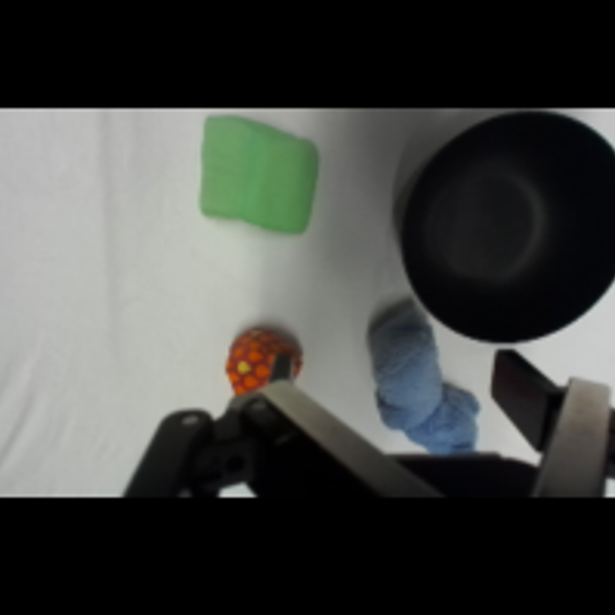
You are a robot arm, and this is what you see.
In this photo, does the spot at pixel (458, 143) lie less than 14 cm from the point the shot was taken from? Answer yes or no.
no

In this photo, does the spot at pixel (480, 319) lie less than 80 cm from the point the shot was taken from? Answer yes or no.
yes

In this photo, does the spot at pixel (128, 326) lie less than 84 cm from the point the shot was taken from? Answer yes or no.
yes

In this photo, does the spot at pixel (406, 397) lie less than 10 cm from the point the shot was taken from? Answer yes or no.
no

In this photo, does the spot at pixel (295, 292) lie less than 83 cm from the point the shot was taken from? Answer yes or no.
yes

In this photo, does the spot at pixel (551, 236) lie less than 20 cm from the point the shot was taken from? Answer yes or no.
no

